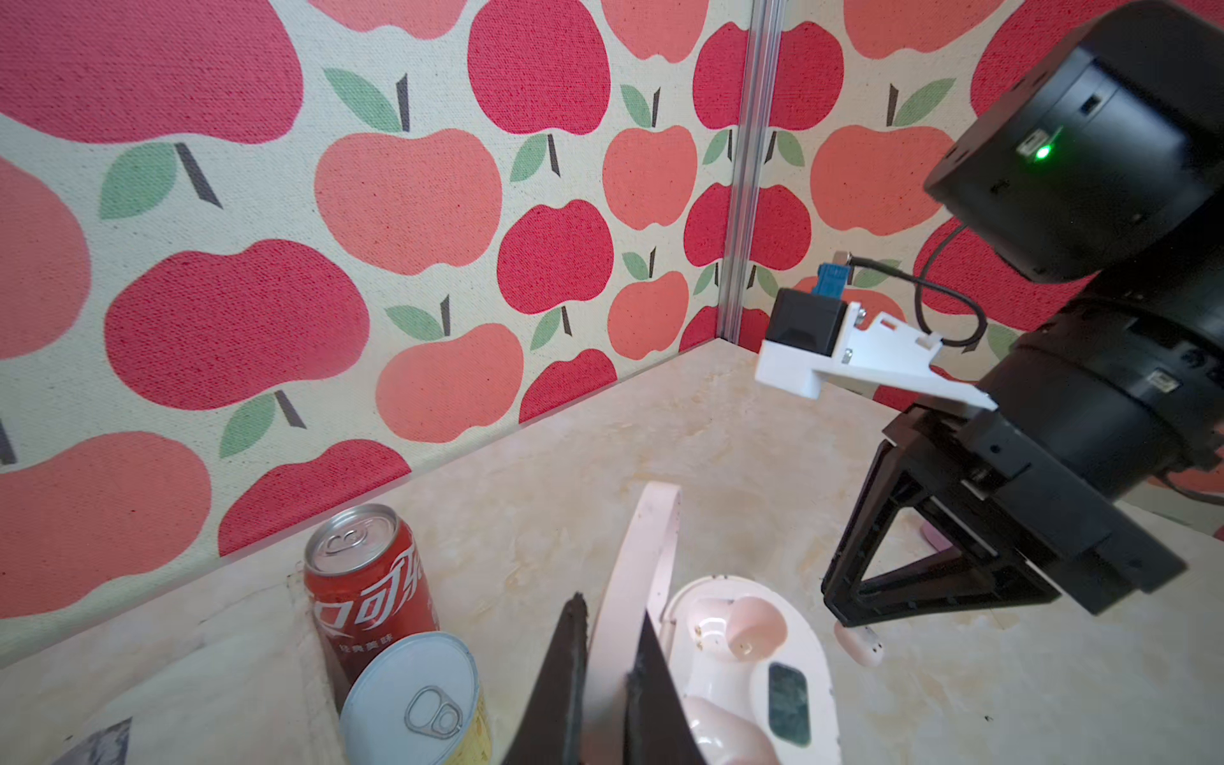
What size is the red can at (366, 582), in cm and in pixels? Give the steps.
Real size ≈ 8.5 cm
Endpoints: (331, 518), (398, 639)
Size in the image = √((398 − 331)² + (639 − 518)²) = 138 px
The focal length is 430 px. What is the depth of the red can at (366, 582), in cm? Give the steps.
Distance = focal length × real size / size in the image = 430 × 8.5 / 138 = 26.5 cm
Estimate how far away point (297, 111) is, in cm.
36.7
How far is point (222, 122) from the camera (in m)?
0.340
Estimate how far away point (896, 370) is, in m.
0.168
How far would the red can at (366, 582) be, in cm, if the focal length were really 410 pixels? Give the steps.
Distance = focal length × real size / size in the image = 410 × 8.5 / 138 = 25.3 cm
